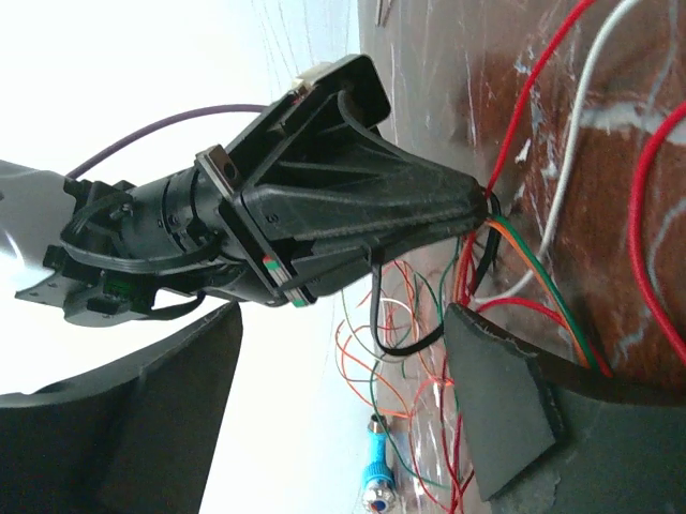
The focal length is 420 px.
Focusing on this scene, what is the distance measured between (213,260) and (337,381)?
0.50m

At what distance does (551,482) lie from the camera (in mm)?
74

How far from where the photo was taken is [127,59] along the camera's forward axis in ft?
2.07

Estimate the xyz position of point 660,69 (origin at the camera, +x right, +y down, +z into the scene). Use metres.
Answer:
(0.060, -0.036, 0.078)

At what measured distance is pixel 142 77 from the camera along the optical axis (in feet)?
2.08

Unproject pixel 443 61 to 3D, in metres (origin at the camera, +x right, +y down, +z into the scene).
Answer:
(0.051, -0.101, 0.215)

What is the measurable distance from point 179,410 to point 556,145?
0.12 metres

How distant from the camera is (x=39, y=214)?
22.6 centimetres

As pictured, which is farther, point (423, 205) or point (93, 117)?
point (93, 117)

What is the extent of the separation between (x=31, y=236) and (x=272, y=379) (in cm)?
49.1

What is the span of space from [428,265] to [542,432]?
199mm

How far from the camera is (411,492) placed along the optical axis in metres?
0.37

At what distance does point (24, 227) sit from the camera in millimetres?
218

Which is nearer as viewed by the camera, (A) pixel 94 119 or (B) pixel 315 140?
(B) pixel 315 140

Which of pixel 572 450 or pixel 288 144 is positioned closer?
pixel 572 450

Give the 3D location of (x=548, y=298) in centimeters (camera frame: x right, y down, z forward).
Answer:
(6.1, 1.2, 12.5)

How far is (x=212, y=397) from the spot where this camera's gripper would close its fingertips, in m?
0.05

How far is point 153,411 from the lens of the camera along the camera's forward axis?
82mm

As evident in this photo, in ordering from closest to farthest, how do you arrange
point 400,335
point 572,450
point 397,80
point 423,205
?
point 572,450, point 423,205, point 397,80, point 400,335

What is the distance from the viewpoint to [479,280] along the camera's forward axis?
0.17 metres

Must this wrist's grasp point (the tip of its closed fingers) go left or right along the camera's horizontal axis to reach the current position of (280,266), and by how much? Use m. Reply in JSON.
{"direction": "left", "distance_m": 0.020}

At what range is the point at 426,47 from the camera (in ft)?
0.81

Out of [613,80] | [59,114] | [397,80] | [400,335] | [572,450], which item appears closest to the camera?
[572,450]

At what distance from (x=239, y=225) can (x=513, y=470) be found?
125 mm

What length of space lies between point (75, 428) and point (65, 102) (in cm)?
73.1

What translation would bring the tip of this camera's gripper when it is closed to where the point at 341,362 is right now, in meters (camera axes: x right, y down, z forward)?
(0.002, 0.147, 0.515)

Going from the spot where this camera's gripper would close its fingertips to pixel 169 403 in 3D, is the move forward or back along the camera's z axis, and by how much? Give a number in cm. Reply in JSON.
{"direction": "back", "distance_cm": 6.0}
